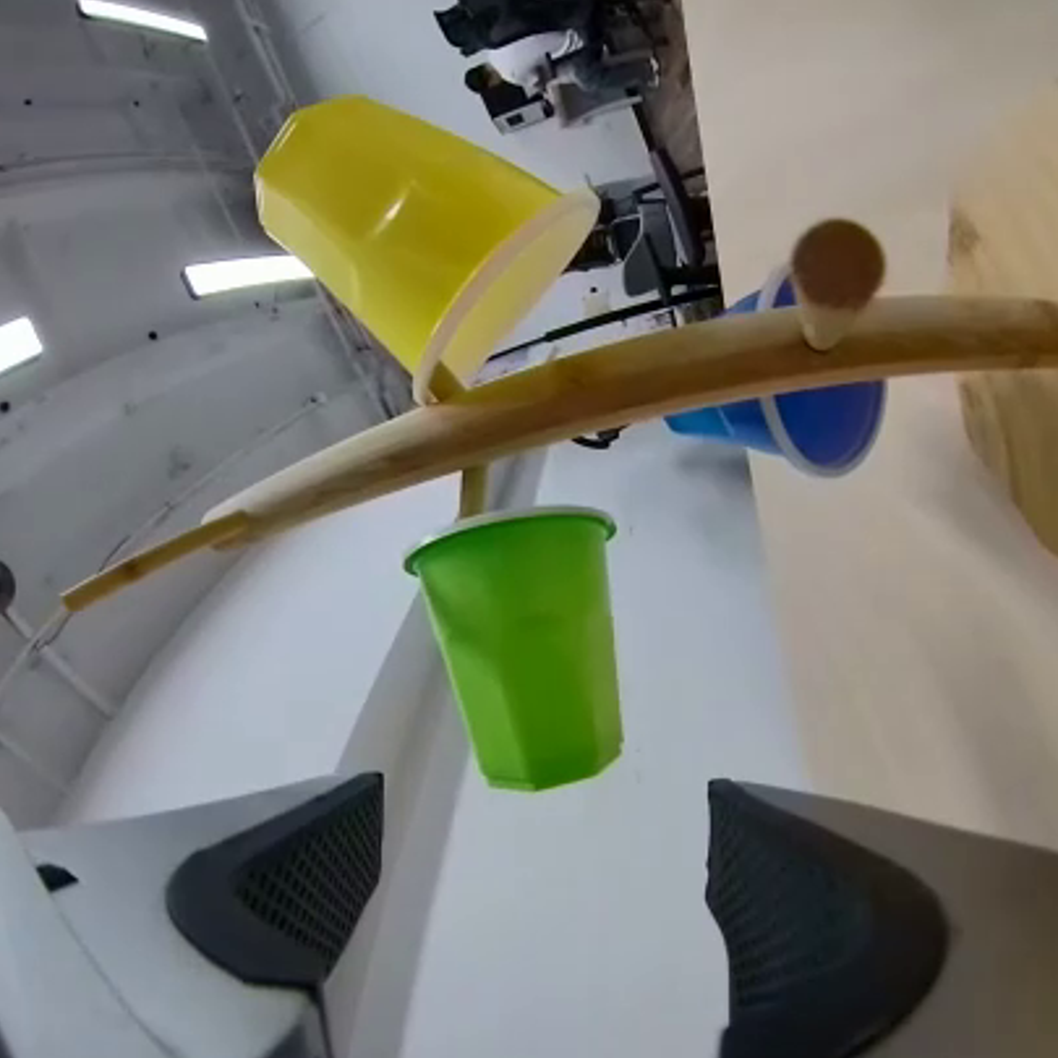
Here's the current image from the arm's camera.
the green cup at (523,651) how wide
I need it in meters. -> 0.050 m
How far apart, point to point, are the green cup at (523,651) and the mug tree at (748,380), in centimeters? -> 8.7 cm
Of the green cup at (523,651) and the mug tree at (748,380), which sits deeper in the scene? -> the green cup
